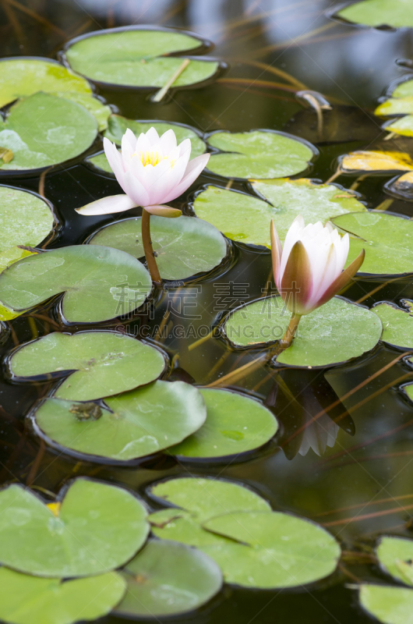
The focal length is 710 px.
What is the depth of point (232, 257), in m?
0.833
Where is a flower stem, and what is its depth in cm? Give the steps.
Pixel: (150, 248)
Edge pixels: (142, 208), (157, 285)
Apparent size = sqrt((157 - 142)^2 + (285 - 208)^2) = 78 px
True size: about 8.4 cm
Depth = focal length * true size / apparent size = 710 * 8.4 / 78 = 76.5 cm
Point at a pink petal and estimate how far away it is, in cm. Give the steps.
Pixel: (107, 205)
Edge pixels: (75, 210), (133, 201)
Apparent size = sqrt((133 - 75)^2 + (210 - 201)^2) = 59 px
True size: about 6.0 cm
Depth = focal length * true size / apparent size = 710 * 6.0 / 59 = 72.2 cm
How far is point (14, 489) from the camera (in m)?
0.613
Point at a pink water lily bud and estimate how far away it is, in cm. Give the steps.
Pixel: (148, 171)
Edge pixels: (76, 210), (209, 154)
Apparent size = sqrt((209 - 76)^2 + (210 - 154)^2) = 144 px
True size: about 14.6 cm
Depth = focal length * true size / apparent size = 710 * 14.6 / 144 = 72.0 cm
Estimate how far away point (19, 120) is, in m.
0.970
